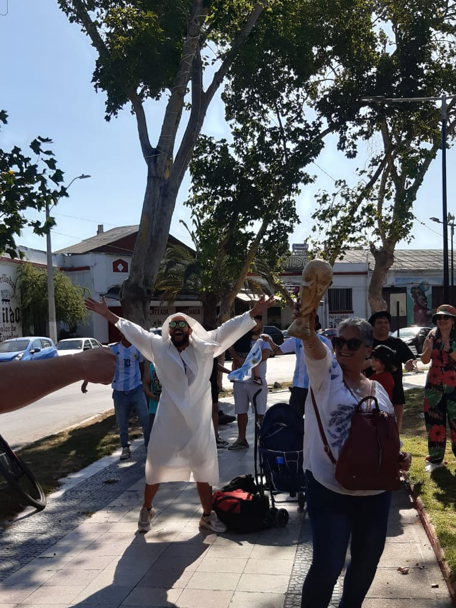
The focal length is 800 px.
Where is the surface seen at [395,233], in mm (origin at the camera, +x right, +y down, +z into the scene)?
(4806, -2009, 23481)

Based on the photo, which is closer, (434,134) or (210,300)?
(210,300)

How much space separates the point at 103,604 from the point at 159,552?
1183 millimetres

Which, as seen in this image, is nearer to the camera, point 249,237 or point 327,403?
point 327,403

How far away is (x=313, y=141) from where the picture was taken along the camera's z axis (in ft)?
67.3

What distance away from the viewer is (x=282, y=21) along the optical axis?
56.7ft

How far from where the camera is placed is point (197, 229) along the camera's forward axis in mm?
21965

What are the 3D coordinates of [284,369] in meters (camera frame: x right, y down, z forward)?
(2.05, 2.39, 29.40)

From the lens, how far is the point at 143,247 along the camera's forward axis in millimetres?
13979

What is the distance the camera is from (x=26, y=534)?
277 inches

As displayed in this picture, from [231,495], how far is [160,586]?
5.46 ft

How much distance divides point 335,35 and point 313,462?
18.4 metres

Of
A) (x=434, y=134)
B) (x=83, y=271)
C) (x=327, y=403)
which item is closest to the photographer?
(x=327, y=403)

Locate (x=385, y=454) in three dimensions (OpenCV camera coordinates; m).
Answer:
(0.74, 0.71, 3.80)

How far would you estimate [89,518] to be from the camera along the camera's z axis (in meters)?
7.55

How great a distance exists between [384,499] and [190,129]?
11.9 m

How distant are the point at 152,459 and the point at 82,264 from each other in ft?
139

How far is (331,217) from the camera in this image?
23.2m

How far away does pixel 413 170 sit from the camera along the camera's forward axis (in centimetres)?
2364

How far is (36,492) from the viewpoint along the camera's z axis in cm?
799

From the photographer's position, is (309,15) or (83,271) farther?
(83,271)

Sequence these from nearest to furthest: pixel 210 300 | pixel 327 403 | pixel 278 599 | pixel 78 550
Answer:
pixel 327 403, pixel 278 599, pixel 78 550, pixel 210 300

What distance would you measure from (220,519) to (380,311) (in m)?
2.78
